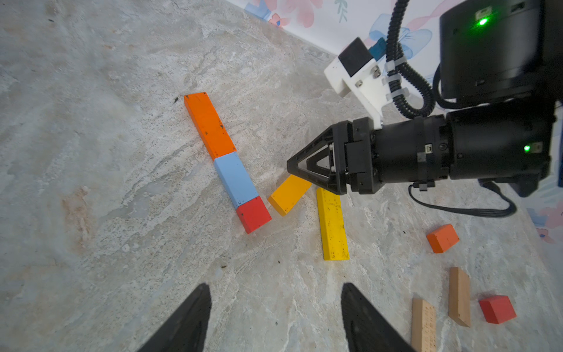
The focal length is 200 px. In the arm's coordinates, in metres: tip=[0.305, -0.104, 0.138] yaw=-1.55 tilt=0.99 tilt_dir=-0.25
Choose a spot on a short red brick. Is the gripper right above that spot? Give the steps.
Short red brick: at (253, 213)
Going straight down, the gripper lands at: (231, 287)
Error right in the picture ~ 0.013 m
Error up in the picture ~ 0.070 m
Picture right, in the arm's axes = (cos(yaw), sin(yaw)) = (cos(-1.55), sin(-1.55)) = (0.021, -1.000)
Picture up, in the arm's axes = (-sin(yaw), cos(yaw)) = (1.000, 0.021)
Move = error right * picture right + error up * picture up = 0.013 * (0.021, -1.000) + 0.070 * (1.000, 0.021) = (0.070, -0.012) m
Goal = tip + move = (0.305, -0.104) + (0.070, -0.012) = (0.375, -0.116) m
Length of the move = sqrt(0.070**2 + (-0.012)**2) = 0.071 m
Lined up (within 0.02 m)? 0.071 >= 0.02, so no
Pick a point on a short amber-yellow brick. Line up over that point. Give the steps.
Short amber-yellow brick: at (289, 195)
Going straight down, the gripper lands at: (231, 287)
Error right in the picture ~ 0.059 m
Error up in the picture ~ 0.097 m
Picture right, in the arm's axes = (cos(yaw), sin(yaw)) = (cos(-1.55), sin(-1.55)) = (0.021, -1.000)
Picture up, in the arm's axes = (-sin(yaw), cos(yaw)) = (1.000, 0.021)
Move = error right * picture right + error up * picture up = 0.059 * (0.021, -1.000) + 0.097 * (1.000, 0.021) = (0.098, -0.057) m
Goal = tip + move = (0.305, -0.104) + (0.098, -0.057) = (0.403, -0.161) m
Length of the move = sqrt(0.098**2 + (-0.057)**2) = 0.113 m
Lined up before the move (within 0.02 m)? 0.113 >= 0.02, so no
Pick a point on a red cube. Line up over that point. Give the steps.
Red cube: at (497, 309)
Going straight down, the gripper lands at: (231, 287)
Error right in the picture ~ 0.426 m
Error up in the picture ~ -0.031 m
Picture right, in the arm's axes = (cos(yaw), sin(yaw)) = (cos(-1.55), sin(-1.55)) = (0.021, -1.000)
Picture up, in the arm's axes = (-sin(yaw), cos(yaw)) = (1.000, 0.021)
Move = error right * picture right + error up * picture up = 0.426 * (0.021, -1.000) + (-0.031) * (1.000, 0.021) = (-0.022, -0.427) m
Goal = tip + move = (0.305, -0.104) + (-0.022, -0.427) = (0.283, -0.531) m
Length of the move = sqrt((-0.022)**2 + (-0.427)**2) = 0.428 m
Lined up before the move (within 0.02 m)? 0.428 >= 0.02, so no
